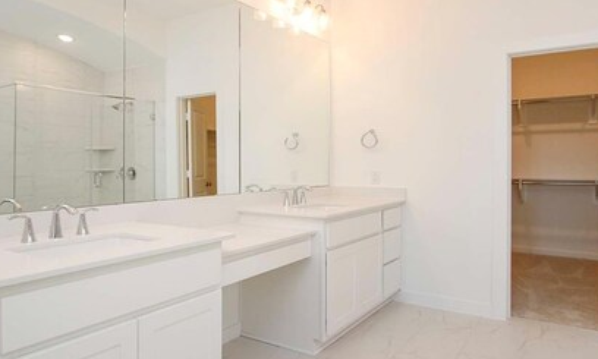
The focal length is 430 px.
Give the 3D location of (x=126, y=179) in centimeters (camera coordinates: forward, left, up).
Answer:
(208, 84, 0)

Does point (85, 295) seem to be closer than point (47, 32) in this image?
Yes

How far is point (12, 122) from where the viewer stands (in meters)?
1.66

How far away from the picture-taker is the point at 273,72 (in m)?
3.09

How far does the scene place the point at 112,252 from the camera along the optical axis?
4.52 feet

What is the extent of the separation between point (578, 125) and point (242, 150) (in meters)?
3.91

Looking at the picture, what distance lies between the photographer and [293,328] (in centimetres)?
256

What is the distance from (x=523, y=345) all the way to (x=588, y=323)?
0.68m

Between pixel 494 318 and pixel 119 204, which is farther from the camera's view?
pixel 494 318

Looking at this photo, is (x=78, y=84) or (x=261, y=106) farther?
(x=261, y=106)

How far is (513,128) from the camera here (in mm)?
5005

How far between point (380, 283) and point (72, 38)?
7.88 feet

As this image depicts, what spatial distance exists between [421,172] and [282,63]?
1345mm

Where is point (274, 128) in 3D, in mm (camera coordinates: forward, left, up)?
(3112, 178, 375)

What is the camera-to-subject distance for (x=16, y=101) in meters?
1.67

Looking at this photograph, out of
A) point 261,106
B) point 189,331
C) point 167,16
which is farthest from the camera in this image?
point 261,106

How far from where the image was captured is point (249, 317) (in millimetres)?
2716

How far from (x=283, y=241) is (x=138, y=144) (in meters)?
0.89

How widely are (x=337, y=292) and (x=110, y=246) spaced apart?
4.57ft

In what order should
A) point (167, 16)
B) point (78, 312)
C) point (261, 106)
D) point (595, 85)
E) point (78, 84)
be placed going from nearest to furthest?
point (78, 312)
point (78, 84)
point (167, 16)
point (261, 106)
point (595, 85)

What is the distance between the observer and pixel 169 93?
2.33m

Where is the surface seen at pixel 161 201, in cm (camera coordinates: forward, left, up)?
(224, 72, -11)

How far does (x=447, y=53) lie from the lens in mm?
3191
